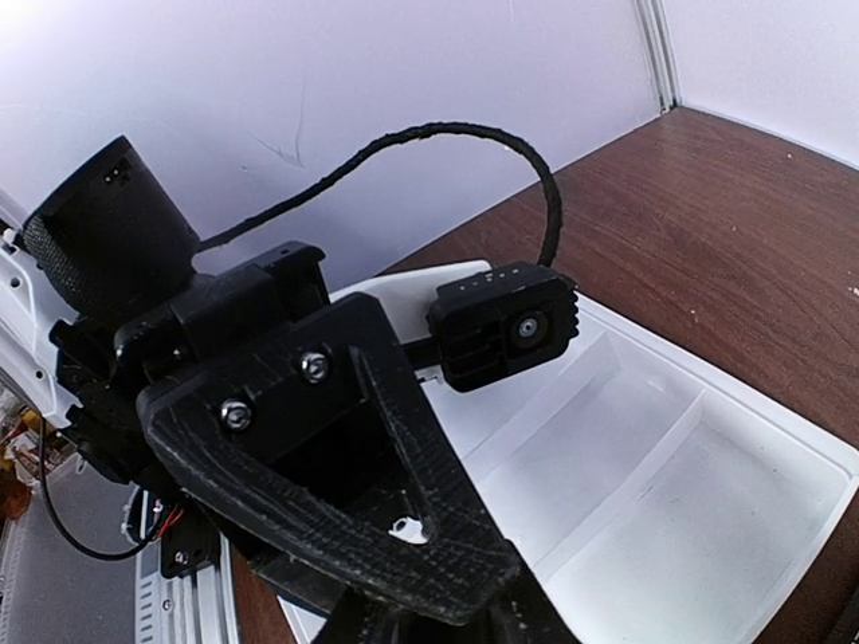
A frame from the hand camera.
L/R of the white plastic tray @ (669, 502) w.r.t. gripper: right
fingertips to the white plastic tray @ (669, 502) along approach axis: 3.8in
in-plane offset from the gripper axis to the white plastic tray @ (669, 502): 5.1in right, 3.8in down
